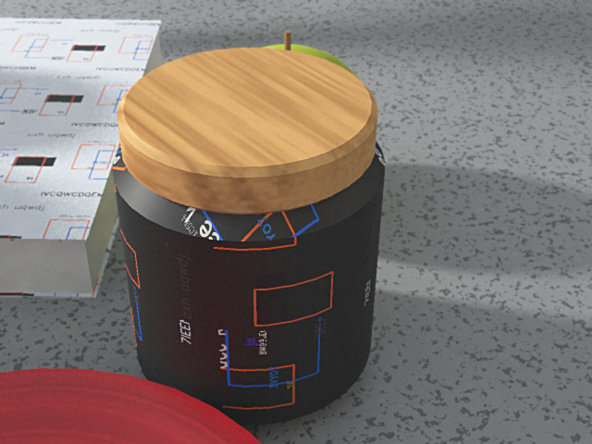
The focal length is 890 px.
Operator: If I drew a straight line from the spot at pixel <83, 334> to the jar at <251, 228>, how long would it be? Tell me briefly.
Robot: That's roughly 112 mm.
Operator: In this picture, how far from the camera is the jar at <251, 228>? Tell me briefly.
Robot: Close to 235 mm.
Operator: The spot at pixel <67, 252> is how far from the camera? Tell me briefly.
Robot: Estimated at 323 mm.
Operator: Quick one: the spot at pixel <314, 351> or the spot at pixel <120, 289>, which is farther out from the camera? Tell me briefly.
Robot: My answer is the spot at pixel <120, 289>.
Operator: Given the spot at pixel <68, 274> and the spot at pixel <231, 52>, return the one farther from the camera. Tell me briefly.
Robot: The spot at pixel <68, 274> is the farther one.
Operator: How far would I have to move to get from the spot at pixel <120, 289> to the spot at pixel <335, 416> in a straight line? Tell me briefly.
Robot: Close to 101 mm.
